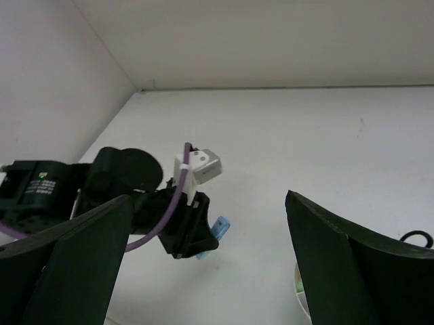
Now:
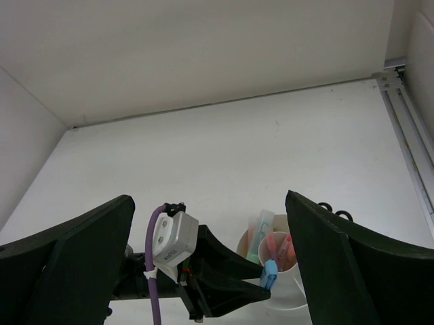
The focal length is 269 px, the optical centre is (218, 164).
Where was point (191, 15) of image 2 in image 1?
out of view
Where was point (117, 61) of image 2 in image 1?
[197, 27]
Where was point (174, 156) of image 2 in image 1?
[238, 137]
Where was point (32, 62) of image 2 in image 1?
[114, 19]
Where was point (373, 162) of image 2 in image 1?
out of view
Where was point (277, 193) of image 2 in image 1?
[349, 203]
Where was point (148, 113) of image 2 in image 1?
[217, 87]
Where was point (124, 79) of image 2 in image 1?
[200, 48]
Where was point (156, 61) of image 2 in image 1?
[238, 33]
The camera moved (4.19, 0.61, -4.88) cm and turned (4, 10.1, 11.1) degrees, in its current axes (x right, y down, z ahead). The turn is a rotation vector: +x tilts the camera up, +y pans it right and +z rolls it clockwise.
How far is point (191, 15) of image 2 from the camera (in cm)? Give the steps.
Match in image 1: out of view, so can't triangulate
Depth: about 66.6 cm
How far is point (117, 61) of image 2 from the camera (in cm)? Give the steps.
Match in image 1: (197, 27)
Lens distortion: small
Without the rotation = (197, 27) rotated by (-4, -10.1, -11.1) degrees = (125, 56)
Parallax in x = 125 - 117 = 8 px, too small to triangulate
Depth: about 80.7 cm
